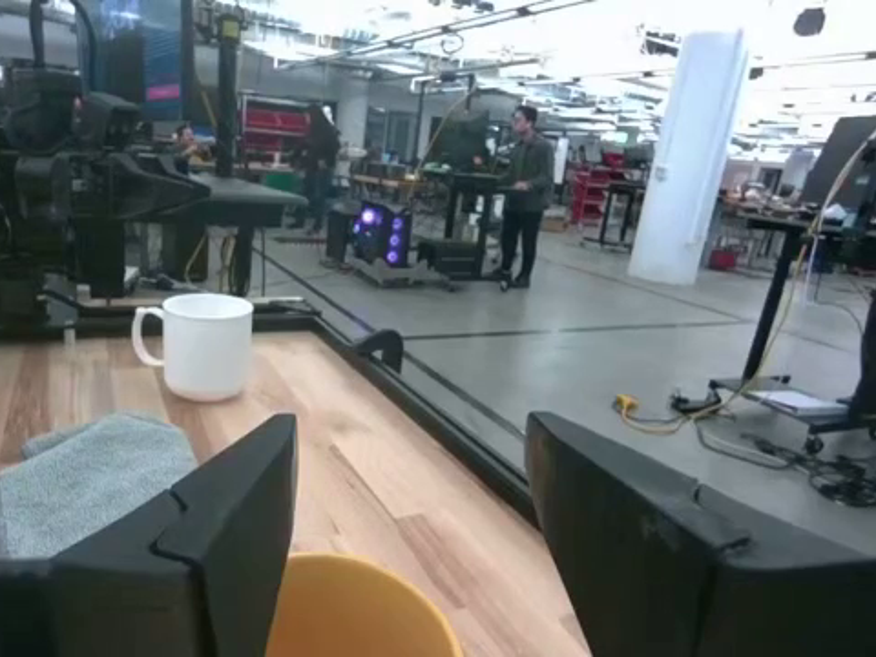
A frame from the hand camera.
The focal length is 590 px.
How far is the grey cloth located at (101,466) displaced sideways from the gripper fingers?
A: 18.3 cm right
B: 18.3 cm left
B
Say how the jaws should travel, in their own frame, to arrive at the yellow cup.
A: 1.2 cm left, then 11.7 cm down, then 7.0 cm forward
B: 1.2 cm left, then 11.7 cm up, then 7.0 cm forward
A
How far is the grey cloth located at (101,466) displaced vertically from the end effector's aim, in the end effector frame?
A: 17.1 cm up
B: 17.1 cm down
B
